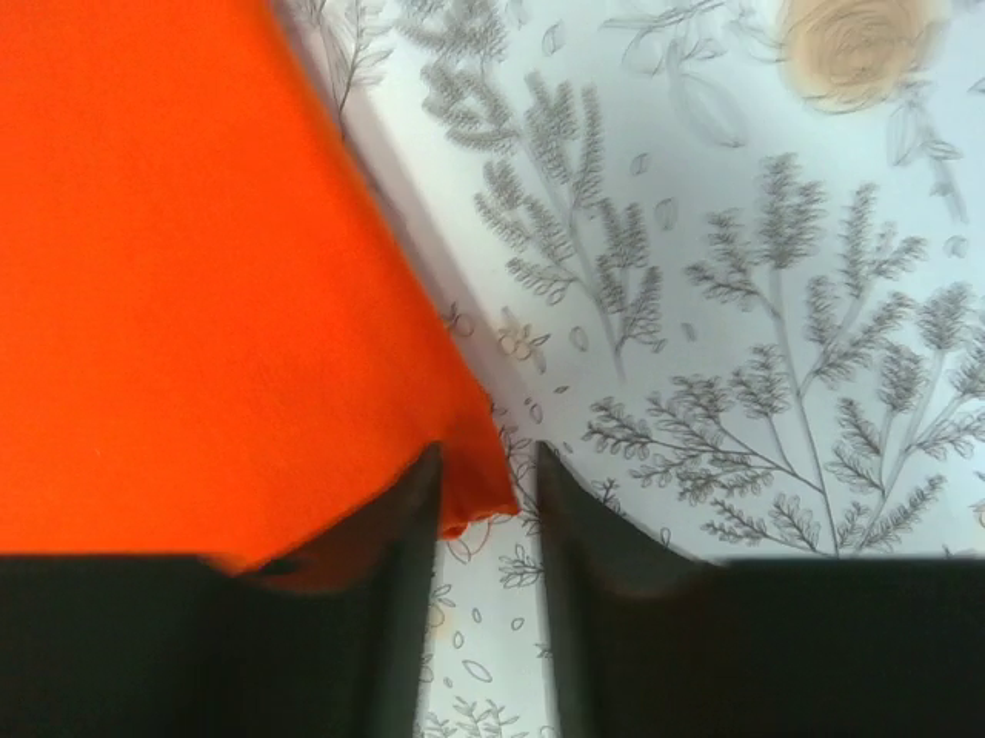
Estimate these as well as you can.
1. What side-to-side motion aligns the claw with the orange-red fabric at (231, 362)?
2.8 inches to the left
